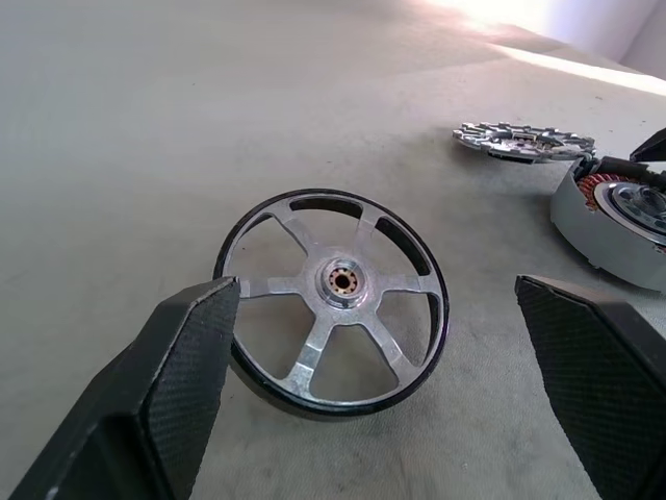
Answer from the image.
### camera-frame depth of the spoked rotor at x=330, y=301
Along the camera's viewing axis, the spoked rotor at x=330, y=301 is 12.1 cm out.

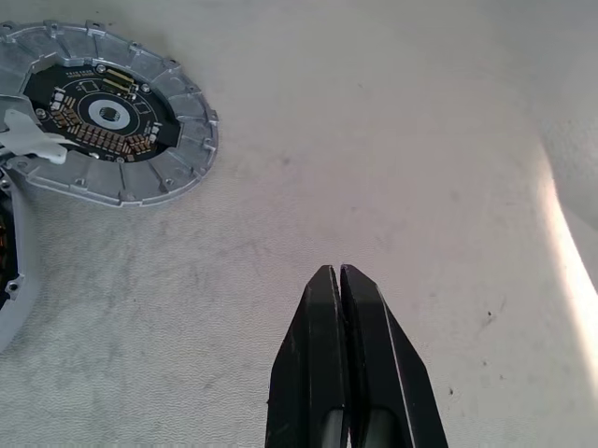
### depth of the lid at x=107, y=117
Along the camera's viewing axis, the lid at x=107, y=117 is 15.0 cm out.

